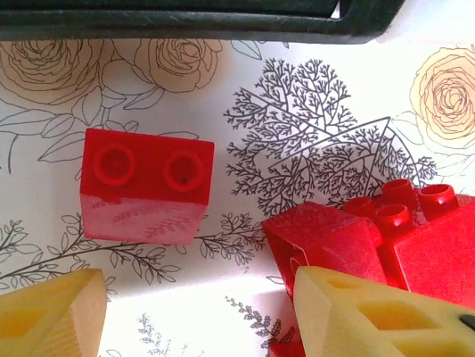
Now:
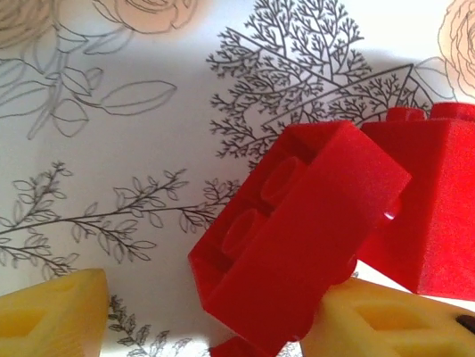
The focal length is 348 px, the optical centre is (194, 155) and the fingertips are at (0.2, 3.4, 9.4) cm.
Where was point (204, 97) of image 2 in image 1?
[222, 144]
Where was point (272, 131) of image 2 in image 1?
[276, 172]
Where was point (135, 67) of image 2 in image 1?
[165, 120]
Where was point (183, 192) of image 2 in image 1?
[203, 224]
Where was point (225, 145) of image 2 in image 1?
[238, 185]
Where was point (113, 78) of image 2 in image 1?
[147, 129]
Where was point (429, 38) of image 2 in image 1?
[402, 96]
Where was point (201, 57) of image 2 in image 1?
[220, 112]
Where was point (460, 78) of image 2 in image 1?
[428, 128]
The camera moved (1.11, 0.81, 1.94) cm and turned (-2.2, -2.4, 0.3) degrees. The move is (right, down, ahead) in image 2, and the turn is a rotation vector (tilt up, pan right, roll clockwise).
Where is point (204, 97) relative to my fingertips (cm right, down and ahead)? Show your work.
Same point in image 1: (222, 144)
Lens distortion: small
With the camera's turn undone = (222, 144) rotated by (2.2, 2.4, -0.3) degrees = (237, 130)
Shift in x = 237 - 204 = 33 px
Pixels from centre = 237 - 194 = 43 px
Depth = (focal length * move right - pixels from centre * move ahead) / shift = (348 * 1.11 - 43 * 1.94) / 33 = (386.28 - 83.42) / 33 = 302.86 / 33 = 9.2 cm
Right of the camera = (x - centre x) * depth / focal length = (204 - 194) * 9.2 / 348 = 0.3 cm
Down from the camera = (y - centre y) * depth / focal length = (97 - 155) * 9.2 / 348 = -1.5 cm
Offset = (right, down, depth) - fingertips = (0.3, -1.5, 9.2) - (0.2, 3.4, 9.4) = (0.1, -4.9, -0.2) cm
Between the fingers? no
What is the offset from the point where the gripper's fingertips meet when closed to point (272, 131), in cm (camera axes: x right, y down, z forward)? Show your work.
Same point in image 1: (276, 172)
Lens distortion: small
With the camera's turn undone = (276, 172) rotated by (2.2, 2.4, -0.3) degrees = (292, 158)
Shift in y = 158 - 131 = 27 px
Pixels from centre = 158 - 155 = 3 px
Depth = (focal length * move down - pixels from centre * move ahead) / shift = (348 * 0.81 - 3 * 1.94) / 27 = (281.88 - 5.82) / 27 = 276.06 / 27 = 10.2 cm
Right of the camera = (x - centre x) * depth / focal length = (272 - 194) * 10.2 / 348 = 2.3 cm
Down from the camera = (y - centre y) * depth / focal length = (131 - 155) * 10.2 / 348 = -0.7 cm
Offset = (right, down, depth) - fingertips = (2.3, -0.7, 10.2) - (0.2, 3.4, 9.4) = (2.1, -4.1, 0.8) cm
Between the fingers? no
